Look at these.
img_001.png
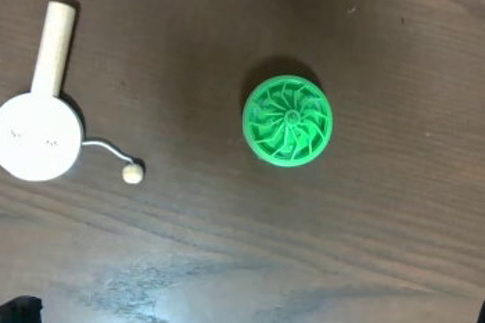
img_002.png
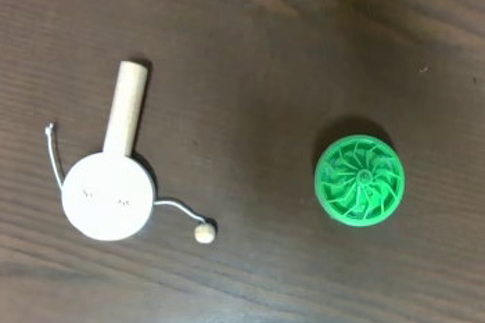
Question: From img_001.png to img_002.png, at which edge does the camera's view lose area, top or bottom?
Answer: Bottom.

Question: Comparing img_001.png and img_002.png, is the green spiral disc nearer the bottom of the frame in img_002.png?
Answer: Yes.

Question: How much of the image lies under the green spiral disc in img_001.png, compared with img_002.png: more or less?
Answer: More.

